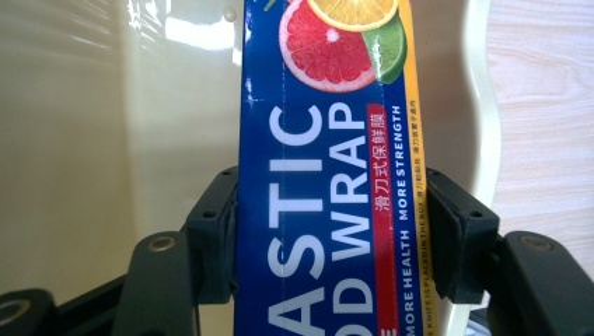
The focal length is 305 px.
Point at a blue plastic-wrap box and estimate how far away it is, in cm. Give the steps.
Pixel: (330, 175)
Edge pixels: (238, 168), (425, 168)
Span in the image = 425 - 238 = 187 px
Physical span ≈ 5.1 cm
Distance = focal length × physical span / span in the image = 305 × 5.1 / 187 = 8.3 cm
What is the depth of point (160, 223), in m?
0.23
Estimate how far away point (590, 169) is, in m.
0.32
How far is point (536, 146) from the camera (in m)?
0.29
